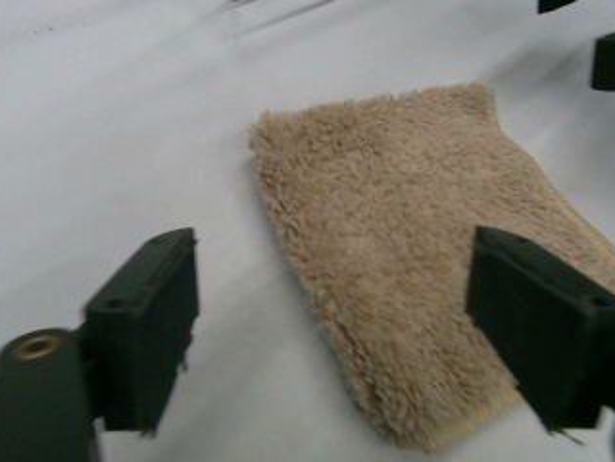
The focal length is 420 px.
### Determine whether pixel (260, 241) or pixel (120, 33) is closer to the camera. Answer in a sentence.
Pixel (260, 241) is nearer.

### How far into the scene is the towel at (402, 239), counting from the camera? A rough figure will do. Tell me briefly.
About 152 mm.

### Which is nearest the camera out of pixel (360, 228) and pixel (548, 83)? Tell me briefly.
Going with pixel (360, 228).

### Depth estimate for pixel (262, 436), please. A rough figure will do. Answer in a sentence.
Pixel (262, 436) sits about 126 mm away.

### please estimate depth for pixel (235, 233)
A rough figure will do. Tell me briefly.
Somewhere near 158 mm.

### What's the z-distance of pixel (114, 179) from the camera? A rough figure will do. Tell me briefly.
Close to 158 mm.

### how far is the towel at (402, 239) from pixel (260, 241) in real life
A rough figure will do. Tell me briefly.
52 mm or so.

